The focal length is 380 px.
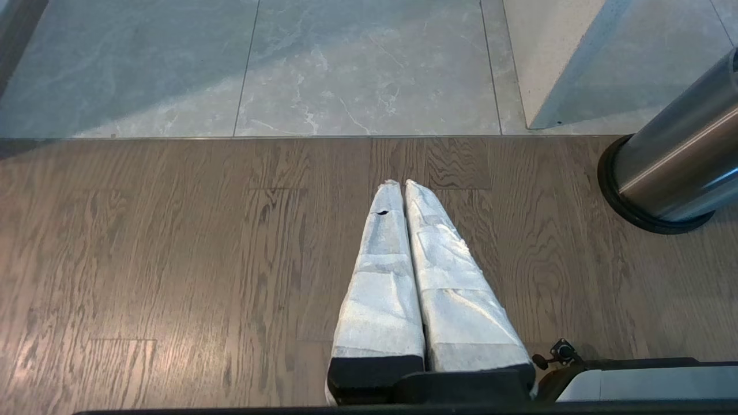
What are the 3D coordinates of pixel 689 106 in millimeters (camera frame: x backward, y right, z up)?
(-607, 523, 177)

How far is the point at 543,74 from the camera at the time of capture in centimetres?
78.5

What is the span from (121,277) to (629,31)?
4.529 ft

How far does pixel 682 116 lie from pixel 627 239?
26.5cm

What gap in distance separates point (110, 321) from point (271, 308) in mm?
315

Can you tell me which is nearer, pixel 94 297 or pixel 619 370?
pixel 619 370

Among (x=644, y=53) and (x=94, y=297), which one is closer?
(x=94, y=297)

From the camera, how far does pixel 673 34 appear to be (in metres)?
0.994

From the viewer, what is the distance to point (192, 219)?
80.6 cm

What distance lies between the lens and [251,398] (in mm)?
659

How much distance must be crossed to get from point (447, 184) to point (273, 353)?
0.498 metres

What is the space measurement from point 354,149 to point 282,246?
0.280 m

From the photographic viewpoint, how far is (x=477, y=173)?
0.840m

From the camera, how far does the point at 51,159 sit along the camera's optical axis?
877 mm

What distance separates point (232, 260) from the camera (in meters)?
0.765

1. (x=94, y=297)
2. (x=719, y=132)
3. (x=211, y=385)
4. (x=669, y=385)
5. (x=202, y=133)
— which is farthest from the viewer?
(x=202, y=133)

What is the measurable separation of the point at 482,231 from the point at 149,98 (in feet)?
2.891

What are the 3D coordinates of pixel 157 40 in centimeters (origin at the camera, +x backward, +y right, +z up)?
(-103.8, -59.4, 48.8)

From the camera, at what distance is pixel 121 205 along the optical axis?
2.699 feet

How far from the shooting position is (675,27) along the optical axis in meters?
1.003

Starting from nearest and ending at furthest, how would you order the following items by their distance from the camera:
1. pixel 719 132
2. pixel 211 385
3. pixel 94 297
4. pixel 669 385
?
pixel 669 385 < pixel 719 132 < pixel 211 385 < pixel 94 297

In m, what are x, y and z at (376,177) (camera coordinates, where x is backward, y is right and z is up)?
(-0.837, 0.014, 0.082)
